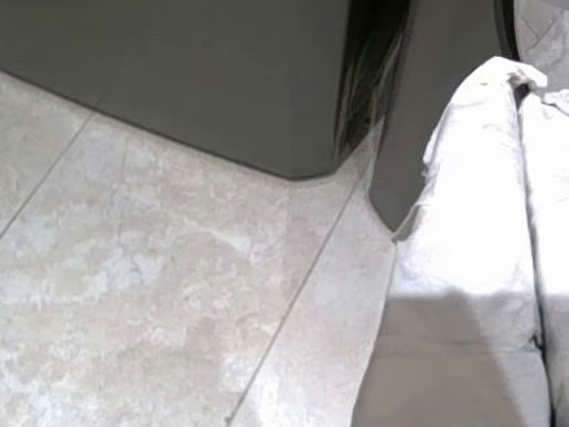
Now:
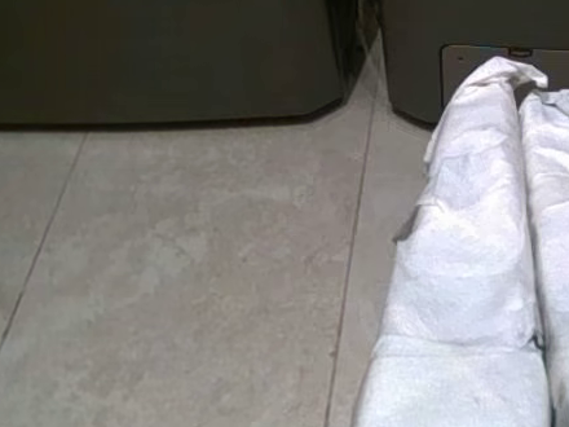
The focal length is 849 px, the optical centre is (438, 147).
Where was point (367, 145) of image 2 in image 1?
[334, 225]
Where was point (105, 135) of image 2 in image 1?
[108, 121]
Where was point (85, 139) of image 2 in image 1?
[90, 118]
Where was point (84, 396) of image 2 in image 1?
[8, 376]
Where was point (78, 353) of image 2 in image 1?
[16, 333]
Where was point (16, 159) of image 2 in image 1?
[23, 115]
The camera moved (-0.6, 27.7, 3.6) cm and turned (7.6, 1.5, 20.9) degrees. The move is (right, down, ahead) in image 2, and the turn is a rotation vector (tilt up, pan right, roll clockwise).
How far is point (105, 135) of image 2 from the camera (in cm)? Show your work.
In image 1: (108, 121)
Lens distortion: small
Without the rotation = (108, 121) rotated by (-7.6, -1.5, -20.9) degrees = (111, 359)
Parallax in y = 359 − 135 = 224 px
Pixels from centre = 359 − 147 = 212 px
Depth = (focal length × move down − pixels from centre × move ahead) / parallax = (849 × 27.7 − 212 × 3.6) / 224 = (23517.3 − 763.2) / 224 = 22754.1 / 224 = 101.6 cm
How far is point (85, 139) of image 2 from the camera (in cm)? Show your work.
In image 1: (90, 118)
Lens distortion: small
Without the rotation = (90, 118) rotated by (-7.6, -1.5, -20.9) degrees = (93, 363)
Parallax in y = 363 − 139 = 224 px
Pixels from centre = 363 − 147 = 216 px
Depth = (focal length × move down − pixels from centre × move ahead) / parallax = (849 × 27.7 − 216 × 3.6) / 224 = (23517.3 − 777.6) / 224 = 22739.7 / 224 = 101.5 cm
